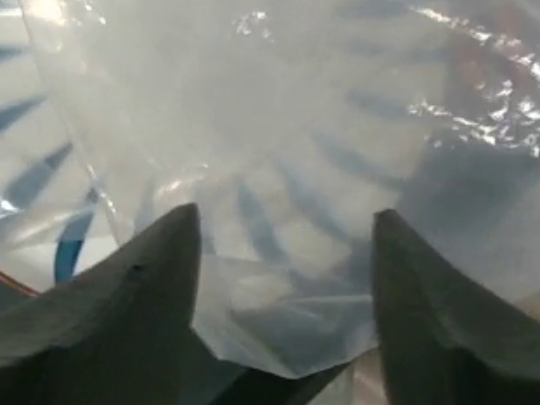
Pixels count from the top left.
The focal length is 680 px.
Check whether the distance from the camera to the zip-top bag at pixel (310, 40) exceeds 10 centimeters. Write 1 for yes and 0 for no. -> 1
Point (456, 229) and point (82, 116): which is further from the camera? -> Probably point (456, 229).
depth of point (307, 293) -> 25.6 centimeters.
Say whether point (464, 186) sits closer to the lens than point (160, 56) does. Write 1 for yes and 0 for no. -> 0
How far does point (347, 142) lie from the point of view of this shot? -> 25.4 centimeters from the camera.
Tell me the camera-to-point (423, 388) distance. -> Roughly 8.7 centimeters.
